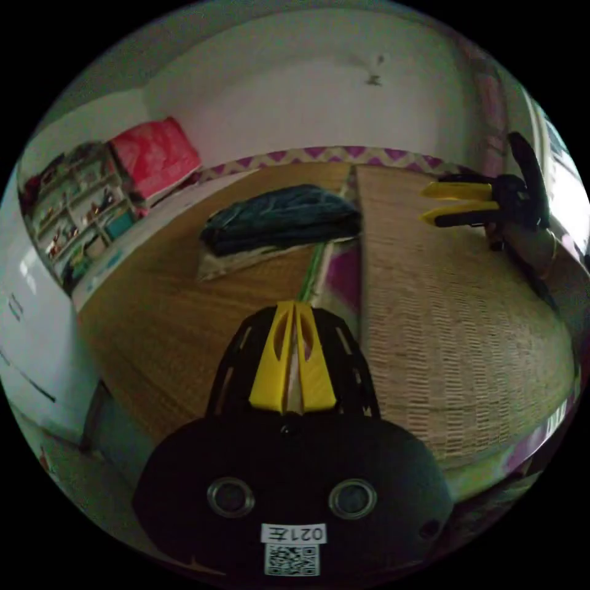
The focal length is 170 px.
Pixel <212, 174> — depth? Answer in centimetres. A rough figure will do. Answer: 174 centimetres
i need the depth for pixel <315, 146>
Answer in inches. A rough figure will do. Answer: 56 inches
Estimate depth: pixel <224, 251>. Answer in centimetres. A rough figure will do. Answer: 45 centimetres
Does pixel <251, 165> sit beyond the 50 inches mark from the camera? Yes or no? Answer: Yes
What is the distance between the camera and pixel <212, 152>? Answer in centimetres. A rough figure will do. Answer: 154 centimetres
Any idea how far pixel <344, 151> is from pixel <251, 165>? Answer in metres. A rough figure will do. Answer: 1.07 metres
